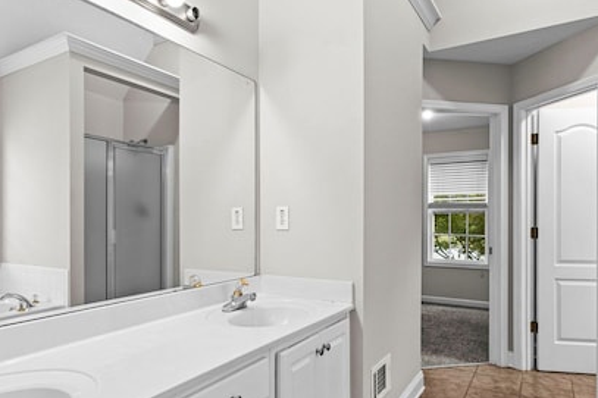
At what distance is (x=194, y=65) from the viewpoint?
6.59 feet

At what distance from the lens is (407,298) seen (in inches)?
108

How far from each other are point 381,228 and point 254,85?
102 cm

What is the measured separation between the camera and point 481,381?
3212 mm

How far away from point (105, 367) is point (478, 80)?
3.39 metres

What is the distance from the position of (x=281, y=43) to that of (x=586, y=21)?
2000mm

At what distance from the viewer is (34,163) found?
4.34 ft

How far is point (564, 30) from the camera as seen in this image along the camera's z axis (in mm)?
2990

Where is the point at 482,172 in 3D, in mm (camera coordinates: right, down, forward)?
(2447, -345, 5964)

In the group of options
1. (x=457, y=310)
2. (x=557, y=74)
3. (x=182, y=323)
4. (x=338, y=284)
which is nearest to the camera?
(x=182, y=323)

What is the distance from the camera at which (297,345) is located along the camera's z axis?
62.9 inches

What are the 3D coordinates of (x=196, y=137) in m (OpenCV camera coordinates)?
(-0.48, -0.29, 2.02)

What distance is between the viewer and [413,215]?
114 inches

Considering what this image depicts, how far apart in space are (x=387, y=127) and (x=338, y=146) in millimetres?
409

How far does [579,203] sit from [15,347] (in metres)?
3.70

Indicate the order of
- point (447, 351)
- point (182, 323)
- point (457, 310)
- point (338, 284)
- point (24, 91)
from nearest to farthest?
point (24, 91), point (182, 323), point (338, 284), point (447, 351), point (457, 310)

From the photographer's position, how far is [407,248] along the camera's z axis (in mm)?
2751

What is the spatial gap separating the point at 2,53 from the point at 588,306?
393 cm

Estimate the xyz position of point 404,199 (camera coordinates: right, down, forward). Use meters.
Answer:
(0.65, 0.00, 2.72)

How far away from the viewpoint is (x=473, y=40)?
10.4 ft

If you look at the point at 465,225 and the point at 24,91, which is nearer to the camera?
the point at 24,91

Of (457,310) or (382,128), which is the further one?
(457,310)

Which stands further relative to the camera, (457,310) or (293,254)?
(457,310)
